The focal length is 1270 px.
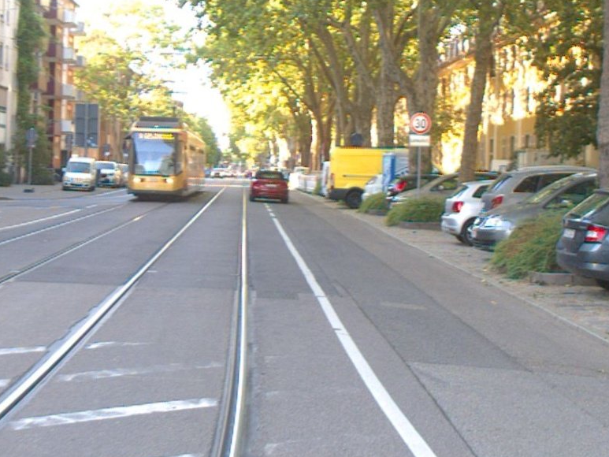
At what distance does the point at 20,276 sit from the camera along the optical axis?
1725cm

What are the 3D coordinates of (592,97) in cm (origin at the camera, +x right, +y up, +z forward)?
(467, 205, 2129)

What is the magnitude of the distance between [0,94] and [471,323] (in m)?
66.2

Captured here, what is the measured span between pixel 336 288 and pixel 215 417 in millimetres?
9497

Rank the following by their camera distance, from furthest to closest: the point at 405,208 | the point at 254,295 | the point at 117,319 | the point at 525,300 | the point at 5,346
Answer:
the point at 405,208, the point at 525,300, the point at 254,295, the point at 117,319, the point at 5,346

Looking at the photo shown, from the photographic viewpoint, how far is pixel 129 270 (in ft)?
60.7

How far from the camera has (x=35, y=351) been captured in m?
10.4

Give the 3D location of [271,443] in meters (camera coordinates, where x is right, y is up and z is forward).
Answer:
(-0.19, -1.14, 7.22)

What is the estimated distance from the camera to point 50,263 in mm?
19429

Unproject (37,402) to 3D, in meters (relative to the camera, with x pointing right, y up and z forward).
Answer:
(-1.73, -1.07, 8.18)

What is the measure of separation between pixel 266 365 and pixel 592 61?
12.8m

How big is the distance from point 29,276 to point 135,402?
9186 millimetres

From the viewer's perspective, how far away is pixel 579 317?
15689 millimetres

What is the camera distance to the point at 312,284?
17759 mm

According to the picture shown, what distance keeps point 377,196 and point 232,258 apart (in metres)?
25.5

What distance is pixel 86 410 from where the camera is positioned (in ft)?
26.2

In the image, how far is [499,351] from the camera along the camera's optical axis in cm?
1237

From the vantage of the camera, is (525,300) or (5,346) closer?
(5,346)

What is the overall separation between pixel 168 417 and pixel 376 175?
44.7 m

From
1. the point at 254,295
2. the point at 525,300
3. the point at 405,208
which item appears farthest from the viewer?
the point at 405,208

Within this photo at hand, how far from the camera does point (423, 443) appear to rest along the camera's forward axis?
7.52m

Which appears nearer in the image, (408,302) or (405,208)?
(408,302)

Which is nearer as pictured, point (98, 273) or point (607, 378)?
point (607, 378)
